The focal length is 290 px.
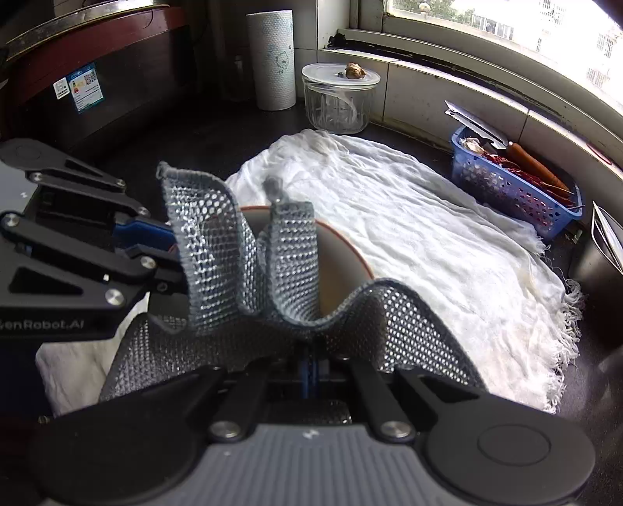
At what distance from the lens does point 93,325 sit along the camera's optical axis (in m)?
0.080

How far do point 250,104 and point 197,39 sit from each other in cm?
20.4

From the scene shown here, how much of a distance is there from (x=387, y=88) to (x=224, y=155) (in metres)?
0.251

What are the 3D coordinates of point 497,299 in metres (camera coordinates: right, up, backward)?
(0.154, -0.020, -0.203)

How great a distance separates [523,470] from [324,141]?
361mm

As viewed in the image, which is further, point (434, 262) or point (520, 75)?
point (520, 75)

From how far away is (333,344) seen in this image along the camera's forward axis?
0.104 metres

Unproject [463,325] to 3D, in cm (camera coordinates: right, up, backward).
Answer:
(11.3, -3.7, -19.2)

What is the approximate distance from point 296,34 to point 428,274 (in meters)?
0.434

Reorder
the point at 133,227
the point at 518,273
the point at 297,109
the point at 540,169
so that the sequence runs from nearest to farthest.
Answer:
the point at 133,227
the point at 518,273
the point at 540,169
the point at 297,109

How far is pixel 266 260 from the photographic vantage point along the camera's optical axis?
3.70 inches

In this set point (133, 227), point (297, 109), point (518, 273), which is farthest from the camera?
point (297, 109)

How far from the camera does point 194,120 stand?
1.390 ft

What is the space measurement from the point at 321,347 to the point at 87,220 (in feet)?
0.420

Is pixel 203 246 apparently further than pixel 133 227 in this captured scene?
No

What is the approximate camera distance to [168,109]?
406 millimetres

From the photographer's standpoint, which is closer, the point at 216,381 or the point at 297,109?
the point at 216,381

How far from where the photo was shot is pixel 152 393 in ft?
0.210

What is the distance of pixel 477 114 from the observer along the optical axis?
28.6 centimetres

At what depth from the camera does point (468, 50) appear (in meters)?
0.288

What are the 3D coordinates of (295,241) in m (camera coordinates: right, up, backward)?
(-0.005, 0.011, -0.096)

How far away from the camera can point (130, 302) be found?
9.2cm

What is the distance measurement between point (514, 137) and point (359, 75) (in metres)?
0.212
